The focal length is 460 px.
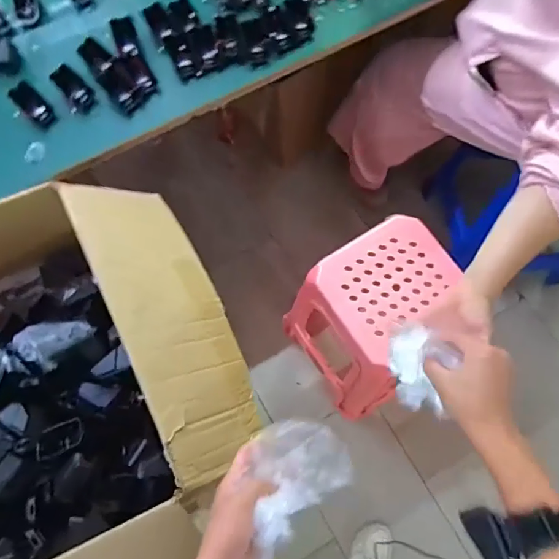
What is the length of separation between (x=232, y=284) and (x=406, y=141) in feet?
2.23

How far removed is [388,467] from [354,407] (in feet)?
0.64

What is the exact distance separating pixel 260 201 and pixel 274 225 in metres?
0.10

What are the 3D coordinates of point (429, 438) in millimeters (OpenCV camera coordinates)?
(422, 449, 1244)

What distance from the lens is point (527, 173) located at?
0.68 m

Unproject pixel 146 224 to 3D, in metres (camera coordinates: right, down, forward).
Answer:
(-0.215, -0.087, 0.751)

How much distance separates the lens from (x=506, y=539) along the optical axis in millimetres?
401

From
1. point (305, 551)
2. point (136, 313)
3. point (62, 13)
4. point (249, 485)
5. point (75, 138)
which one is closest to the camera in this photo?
point (249, 485)

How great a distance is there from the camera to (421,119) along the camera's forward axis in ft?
4.20

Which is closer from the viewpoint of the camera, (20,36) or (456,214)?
(20,36)

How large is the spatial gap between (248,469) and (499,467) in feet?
0.82

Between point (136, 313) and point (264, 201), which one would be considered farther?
point (264, 201)

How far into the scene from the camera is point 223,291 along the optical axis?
4.822 feet

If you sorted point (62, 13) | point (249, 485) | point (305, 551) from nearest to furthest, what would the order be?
point (249, 485)
point (62, 13)
point (305, 551)

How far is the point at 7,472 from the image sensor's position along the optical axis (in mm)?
663

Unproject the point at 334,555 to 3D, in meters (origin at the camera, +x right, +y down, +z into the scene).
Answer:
(0.156, 0.777, 1.226)

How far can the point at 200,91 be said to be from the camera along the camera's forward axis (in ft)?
2.83

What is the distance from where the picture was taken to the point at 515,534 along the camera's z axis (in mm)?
401

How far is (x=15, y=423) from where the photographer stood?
0.73m

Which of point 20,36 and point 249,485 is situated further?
point 20,36

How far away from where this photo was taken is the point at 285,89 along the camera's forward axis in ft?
4.86

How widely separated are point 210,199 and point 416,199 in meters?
0.68

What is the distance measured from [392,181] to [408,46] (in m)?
0.49
